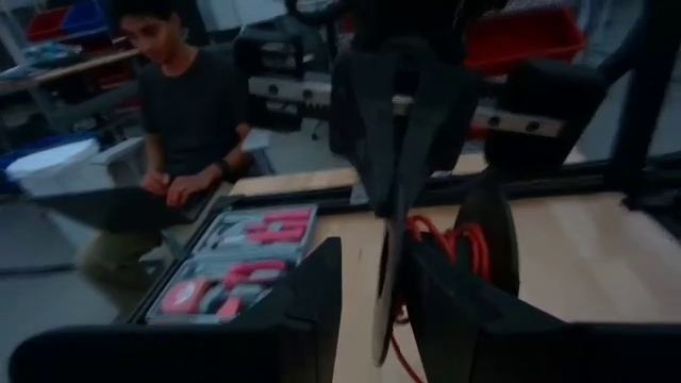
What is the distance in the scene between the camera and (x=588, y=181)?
22.40 inches

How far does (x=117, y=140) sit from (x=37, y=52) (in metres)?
1.049

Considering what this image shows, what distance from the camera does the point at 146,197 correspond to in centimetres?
94.2

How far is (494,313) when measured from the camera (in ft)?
0.202

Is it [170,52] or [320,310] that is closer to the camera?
[320,310]

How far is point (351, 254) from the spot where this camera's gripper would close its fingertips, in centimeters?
44.4

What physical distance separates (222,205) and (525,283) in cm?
56.7

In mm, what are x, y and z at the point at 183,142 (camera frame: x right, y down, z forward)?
(-628, -207, 1352)

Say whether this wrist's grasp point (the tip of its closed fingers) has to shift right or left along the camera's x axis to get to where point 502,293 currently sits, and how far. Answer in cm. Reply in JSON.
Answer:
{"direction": "right", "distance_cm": 2.2}

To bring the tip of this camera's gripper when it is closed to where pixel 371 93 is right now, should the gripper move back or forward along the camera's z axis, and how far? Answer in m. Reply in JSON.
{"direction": "forward", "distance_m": 0.048}

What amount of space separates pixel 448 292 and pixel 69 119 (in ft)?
12.496

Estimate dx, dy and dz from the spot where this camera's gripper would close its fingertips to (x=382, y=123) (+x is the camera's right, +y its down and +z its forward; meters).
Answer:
(0.007, -0.050, 0.040)

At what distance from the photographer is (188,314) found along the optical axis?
46.9 centimetres

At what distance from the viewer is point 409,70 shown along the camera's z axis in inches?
6.62

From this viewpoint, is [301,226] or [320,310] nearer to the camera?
[320,310]

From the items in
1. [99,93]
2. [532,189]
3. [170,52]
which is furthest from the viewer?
[99,93]

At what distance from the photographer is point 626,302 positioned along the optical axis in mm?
389

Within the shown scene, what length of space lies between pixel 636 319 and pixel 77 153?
2.437 metres

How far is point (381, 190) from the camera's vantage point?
130 millimetres

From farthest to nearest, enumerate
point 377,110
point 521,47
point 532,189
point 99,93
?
point 99,93
point 521,47
point 532,189
point 377,110

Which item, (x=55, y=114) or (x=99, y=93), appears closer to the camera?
(x=55, y=114)

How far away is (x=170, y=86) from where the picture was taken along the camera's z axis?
1.295m

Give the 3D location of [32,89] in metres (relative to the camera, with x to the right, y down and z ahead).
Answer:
(-2.508, -0.845, 2.753)

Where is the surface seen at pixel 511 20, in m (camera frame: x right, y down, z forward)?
(0.884, -0.912, 1.790)

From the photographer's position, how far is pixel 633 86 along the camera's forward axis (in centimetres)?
47.8

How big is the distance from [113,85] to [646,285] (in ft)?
13.247

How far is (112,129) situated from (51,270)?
157.3 cm
